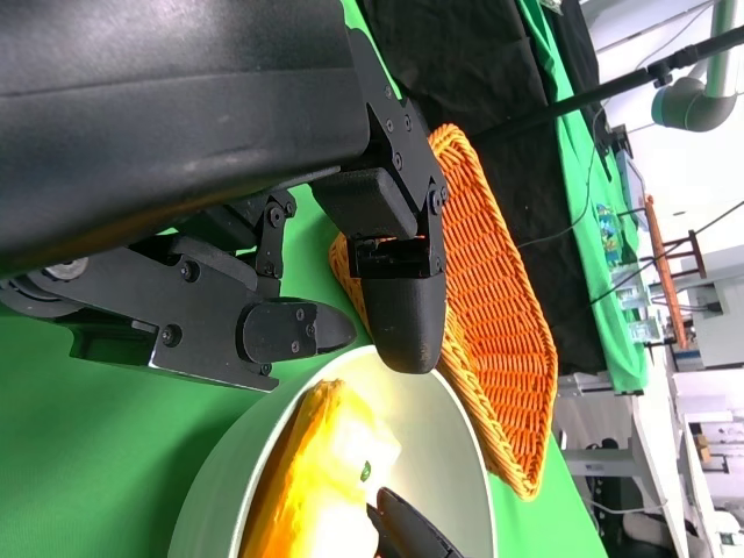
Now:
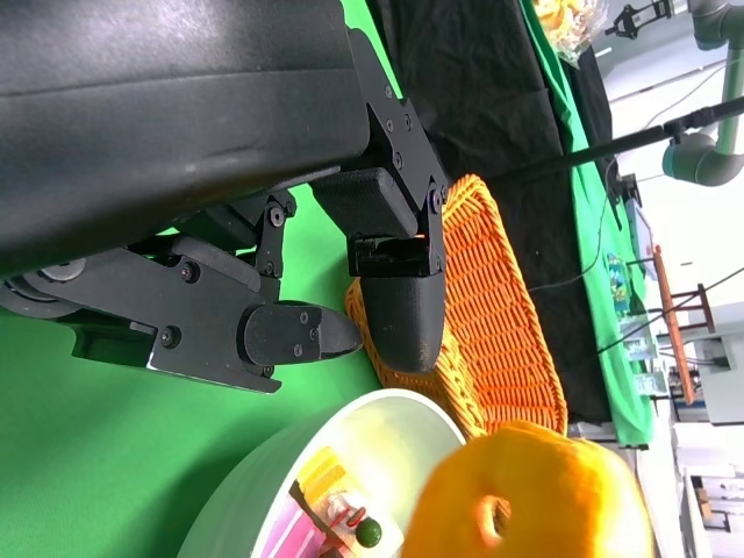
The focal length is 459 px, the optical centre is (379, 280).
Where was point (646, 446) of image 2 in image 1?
[642, 392]
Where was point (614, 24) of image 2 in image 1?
out of view
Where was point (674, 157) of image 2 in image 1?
[663, 104]
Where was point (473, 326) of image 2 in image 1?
[460, 277]
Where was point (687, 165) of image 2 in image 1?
[676, 111]
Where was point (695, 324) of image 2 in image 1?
[687, 271]
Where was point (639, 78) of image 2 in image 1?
[626, 24]
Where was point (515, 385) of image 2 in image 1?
[505, 334]
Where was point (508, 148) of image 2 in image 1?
[492, 101]
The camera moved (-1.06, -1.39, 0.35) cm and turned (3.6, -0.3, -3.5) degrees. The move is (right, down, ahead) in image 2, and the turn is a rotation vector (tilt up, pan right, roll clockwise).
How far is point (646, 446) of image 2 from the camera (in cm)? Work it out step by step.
In image 1: (642, 392)
Lens distortion: small
Corrected for the turn = (642, 392) rotated by (-3.6, 0.3, 3.5) degrees = (642, 440)
Shift in y = 440 - 446 = -6 px, too small to triangulate
Depth by eye ≈ 97.2 cm
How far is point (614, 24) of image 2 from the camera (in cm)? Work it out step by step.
In image 1: out of view, so can't triangulate
Depth by eye ≈ 114.6 cm
